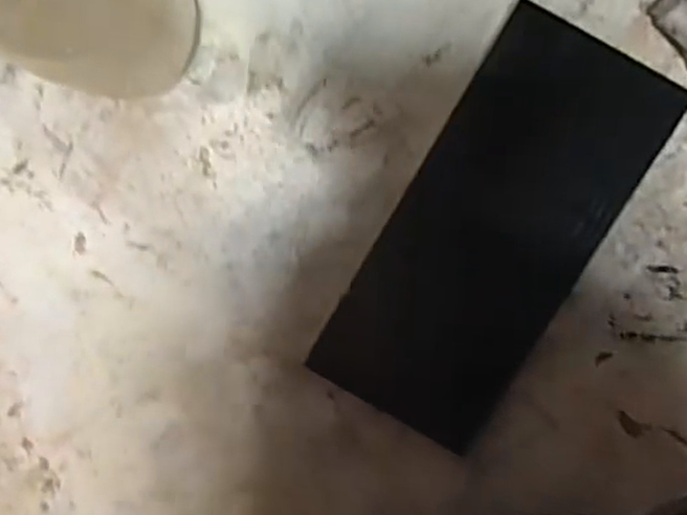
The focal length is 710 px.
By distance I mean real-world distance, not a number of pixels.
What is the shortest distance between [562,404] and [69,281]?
10.57 inches

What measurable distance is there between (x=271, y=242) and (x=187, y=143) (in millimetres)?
67

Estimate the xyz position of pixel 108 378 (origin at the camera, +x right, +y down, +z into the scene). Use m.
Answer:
(-0.128, 0.066, 0.379)

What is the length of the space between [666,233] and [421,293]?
127 millimetres

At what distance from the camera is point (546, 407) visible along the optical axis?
38.8cm

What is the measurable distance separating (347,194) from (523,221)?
0.284ft

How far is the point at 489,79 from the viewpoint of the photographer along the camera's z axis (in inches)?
13.49

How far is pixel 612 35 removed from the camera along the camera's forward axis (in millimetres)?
359

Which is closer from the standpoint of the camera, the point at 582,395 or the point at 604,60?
the point at 604,60

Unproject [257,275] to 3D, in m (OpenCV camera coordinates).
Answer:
(-0.046, 0.010, 0.372)

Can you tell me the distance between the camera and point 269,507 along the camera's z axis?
389mm

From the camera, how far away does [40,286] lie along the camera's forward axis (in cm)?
37.1

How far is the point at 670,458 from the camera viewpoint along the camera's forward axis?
1.275 ft

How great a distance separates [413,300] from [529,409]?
9.1cm

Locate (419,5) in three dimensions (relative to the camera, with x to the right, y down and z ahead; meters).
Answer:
(0.037, -0.124, 0.355)

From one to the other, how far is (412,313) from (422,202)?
0.180ft

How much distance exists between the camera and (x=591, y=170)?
0.352 meters

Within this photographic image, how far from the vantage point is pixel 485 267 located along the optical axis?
1.159 feet

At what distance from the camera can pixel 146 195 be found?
366mm
